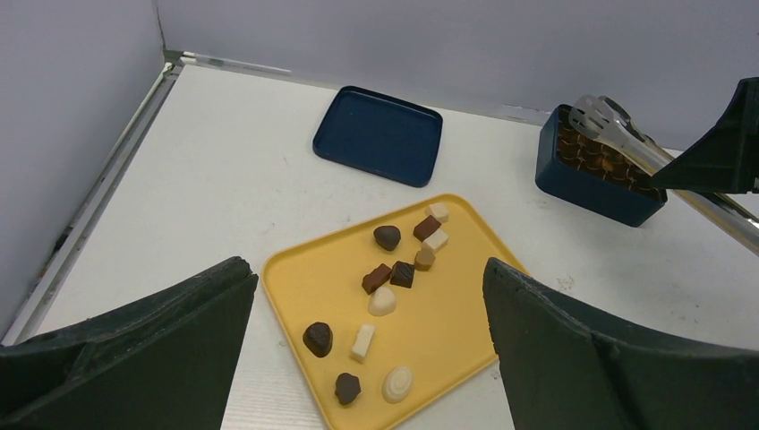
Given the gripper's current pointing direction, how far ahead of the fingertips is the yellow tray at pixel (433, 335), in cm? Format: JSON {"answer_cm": 9.4}
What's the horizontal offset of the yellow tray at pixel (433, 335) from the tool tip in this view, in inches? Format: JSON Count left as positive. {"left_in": -2.7}
